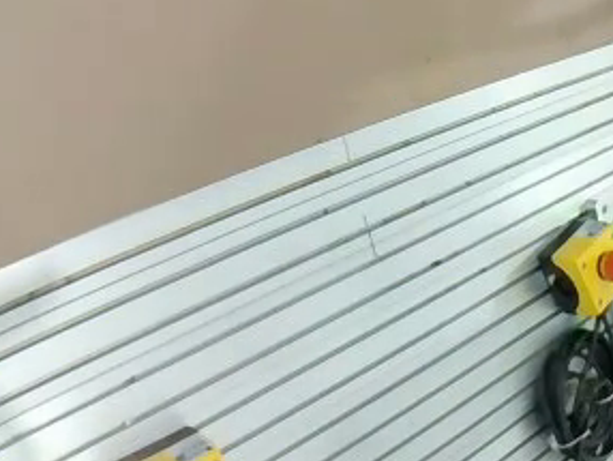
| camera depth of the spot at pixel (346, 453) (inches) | 27.8 |
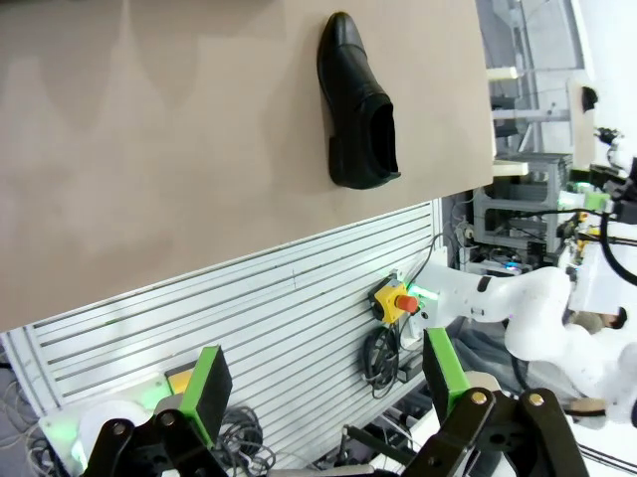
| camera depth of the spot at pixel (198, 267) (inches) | 16.6 |
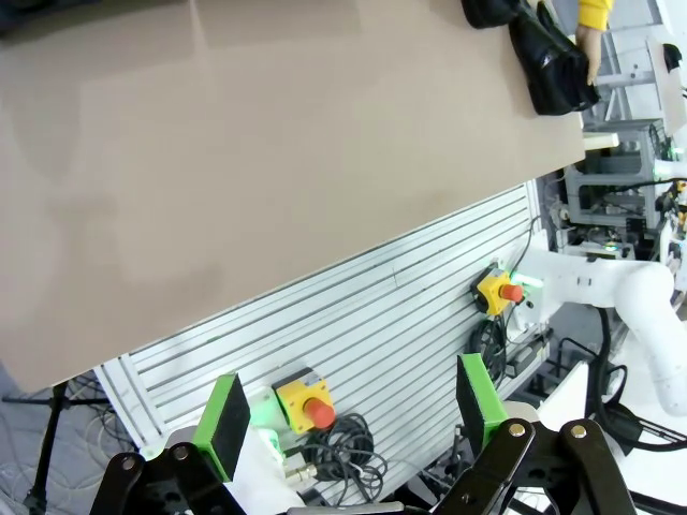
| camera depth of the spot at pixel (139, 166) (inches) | 13.7 |
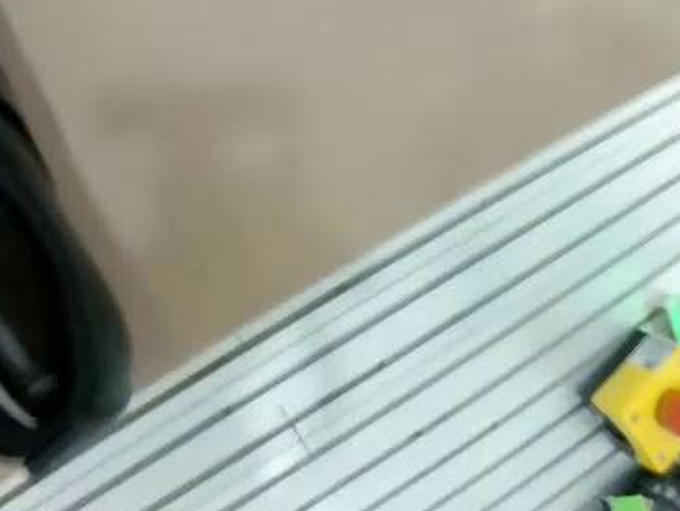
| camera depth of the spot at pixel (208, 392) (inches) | 17.1 |
